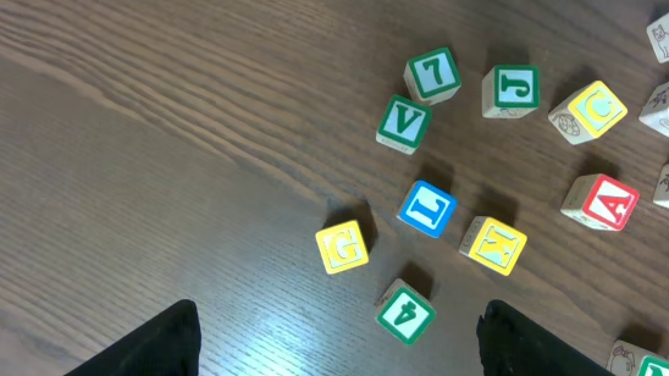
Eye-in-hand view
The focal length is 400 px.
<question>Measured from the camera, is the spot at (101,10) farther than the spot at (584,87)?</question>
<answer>Yes</answer>
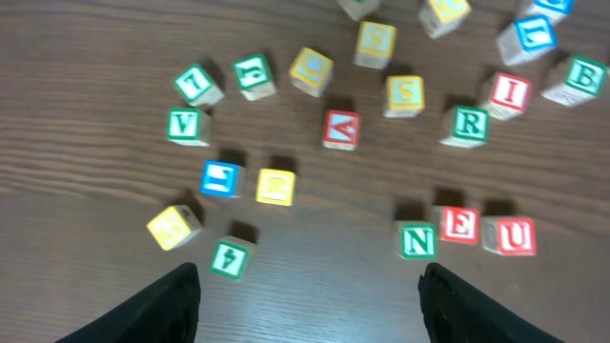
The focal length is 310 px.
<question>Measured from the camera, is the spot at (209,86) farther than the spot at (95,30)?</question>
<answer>No</answer>
